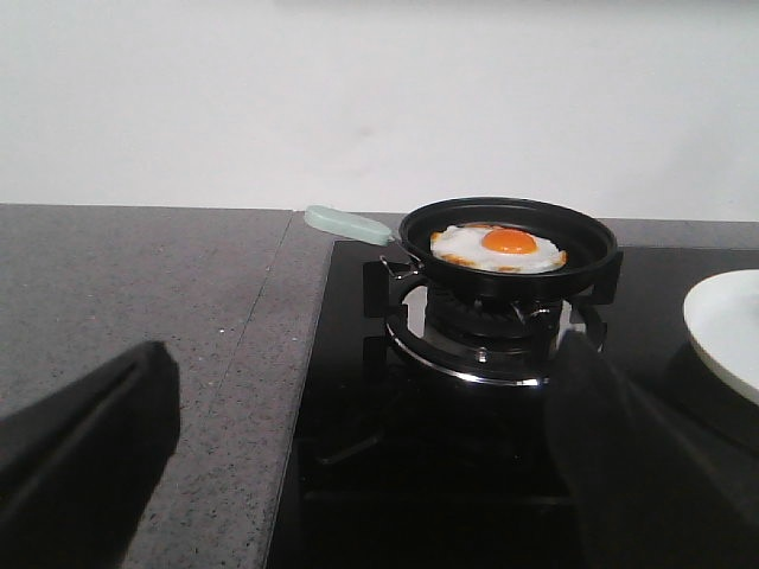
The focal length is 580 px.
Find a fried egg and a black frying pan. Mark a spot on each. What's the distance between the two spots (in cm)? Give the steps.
Fried egg: at (486, 248), depth ≈ 46.6 cm
Black frying pan: at (588, 242), depth ≈ 47.3 cm
Difference across the image ≈ 8.4 cm
Depth difference = 47.3 − 46.6 = 0.7 cm
Distance = √(difference across the image² + depth difference²) = √(8.4² + 0.7²) = 8.4 cm
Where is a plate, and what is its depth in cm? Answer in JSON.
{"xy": [720, 307], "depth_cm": 48.0}
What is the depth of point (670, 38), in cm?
64.5
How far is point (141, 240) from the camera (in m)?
0.65
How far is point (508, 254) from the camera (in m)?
0.46
